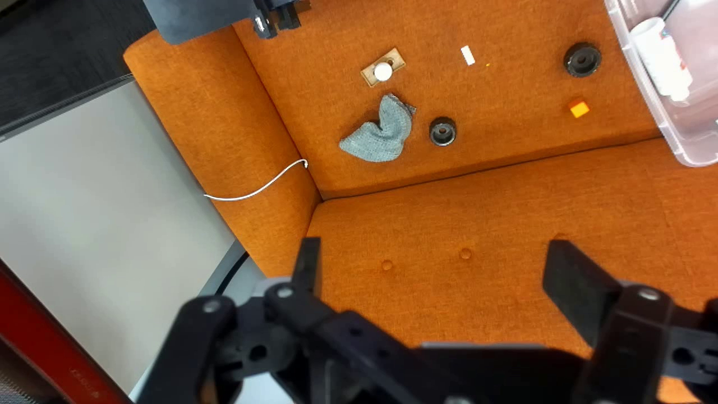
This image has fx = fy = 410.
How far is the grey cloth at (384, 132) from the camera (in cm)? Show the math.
Actual size ≈ 16.5 cm
Endpoints: (360, 158), (410, 106)
Size in the image = √((410 − 360)² + (158 − 106)²) = 72 px
Depth = focal length × actual size / size in the image = 410 × 16.5 / 72 = 94.0 cm
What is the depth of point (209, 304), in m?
0.11
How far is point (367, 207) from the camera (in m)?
1.03
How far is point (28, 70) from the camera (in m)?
1.83
